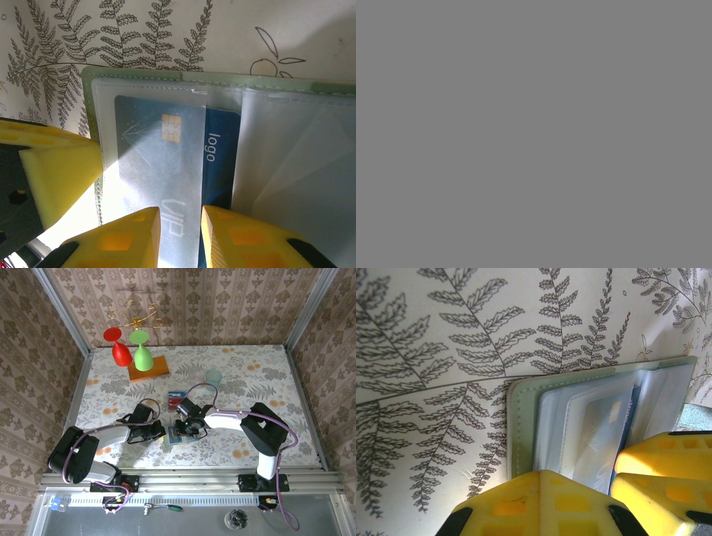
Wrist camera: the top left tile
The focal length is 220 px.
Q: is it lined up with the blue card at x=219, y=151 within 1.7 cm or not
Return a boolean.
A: False
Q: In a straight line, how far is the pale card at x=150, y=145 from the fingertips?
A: ~34 mm.
